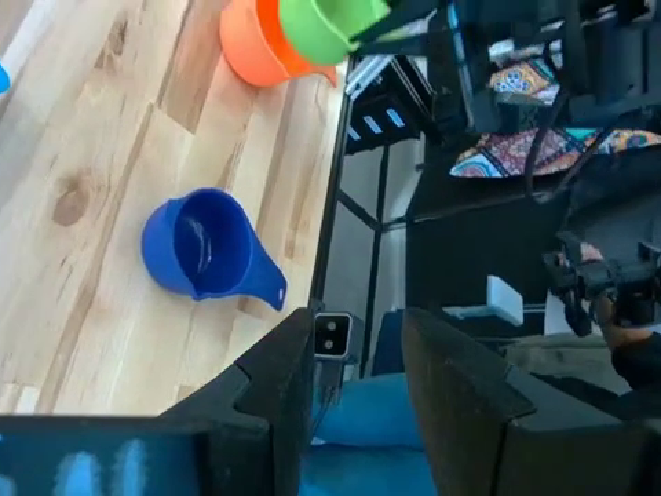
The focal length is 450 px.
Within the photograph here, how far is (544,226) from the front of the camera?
2129mm

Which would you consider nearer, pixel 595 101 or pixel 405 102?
pixel 595 101

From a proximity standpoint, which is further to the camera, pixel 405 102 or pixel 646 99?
pixel 405 102

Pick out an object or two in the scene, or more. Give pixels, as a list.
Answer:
- green cup (328, 21)

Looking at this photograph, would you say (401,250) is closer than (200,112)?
No

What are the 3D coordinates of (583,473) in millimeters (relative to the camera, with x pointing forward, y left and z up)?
(45, -26, -23)

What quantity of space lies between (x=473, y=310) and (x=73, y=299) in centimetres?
135.6

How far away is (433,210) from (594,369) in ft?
4.82

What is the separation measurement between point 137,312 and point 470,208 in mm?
2336

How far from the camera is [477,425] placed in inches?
2.65

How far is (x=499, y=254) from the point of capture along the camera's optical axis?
2216 millimetres

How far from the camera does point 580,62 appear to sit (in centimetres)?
33.7

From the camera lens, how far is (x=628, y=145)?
2.04 metres

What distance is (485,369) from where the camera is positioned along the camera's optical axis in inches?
2.90

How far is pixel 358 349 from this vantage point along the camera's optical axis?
441 mm

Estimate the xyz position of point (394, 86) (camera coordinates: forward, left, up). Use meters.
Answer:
(0.708, -0.101, 0.256)

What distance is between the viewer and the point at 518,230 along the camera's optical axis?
2.21 metres

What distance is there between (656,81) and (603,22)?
60mm
